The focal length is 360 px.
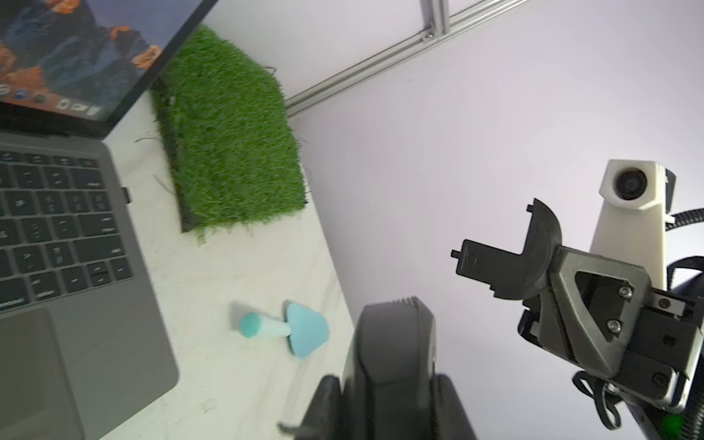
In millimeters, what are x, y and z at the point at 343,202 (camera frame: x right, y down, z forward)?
(-16, -41, 853)

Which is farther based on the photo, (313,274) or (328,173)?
(328,173)

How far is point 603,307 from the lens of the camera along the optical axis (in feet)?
0.706

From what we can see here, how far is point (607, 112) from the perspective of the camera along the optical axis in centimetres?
67.1

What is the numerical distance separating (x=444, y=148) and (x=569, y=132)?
0.258 metres

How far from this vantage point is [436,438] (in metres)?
0.074

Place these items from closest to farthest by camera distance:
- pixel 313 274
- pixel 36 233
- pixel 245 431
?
1. pixel 36 233
2. pixel 245 431
3. pixel 313 274

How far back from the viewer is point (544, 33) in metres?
0.700

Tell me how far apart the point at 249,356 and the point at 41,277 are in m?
0.230

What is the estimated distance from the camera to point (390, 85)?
31.80 inches

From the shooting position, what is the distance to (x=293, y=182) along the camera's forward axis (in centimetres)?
68.3

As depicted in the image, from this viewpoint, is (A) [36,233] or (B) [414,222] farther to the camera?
(B) [414,222]

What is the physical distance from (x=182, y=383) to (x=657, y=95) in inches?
34.74

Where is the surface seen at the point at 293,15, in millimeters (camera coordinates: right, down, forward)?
(-96, -319, 595)

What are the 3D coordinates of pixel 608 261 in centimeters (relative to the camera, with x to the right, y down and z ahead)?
(15.1, 2.3, 20.2)

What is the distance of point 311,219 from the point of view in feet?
2.468

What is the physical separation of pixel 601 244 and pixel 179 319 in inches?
14.83

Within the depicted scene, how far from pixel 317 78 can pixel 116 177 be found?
55.2cm

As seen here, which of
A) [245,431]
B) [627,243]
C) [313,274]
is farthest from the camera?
[313,274]

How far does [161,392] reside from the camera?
12.82 inches

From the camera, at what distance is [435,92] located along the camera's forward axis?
778mm

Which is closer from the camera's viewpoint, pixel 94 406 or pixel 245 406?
pixel 94 406

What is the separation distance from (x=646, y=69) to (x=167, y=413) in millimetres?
907
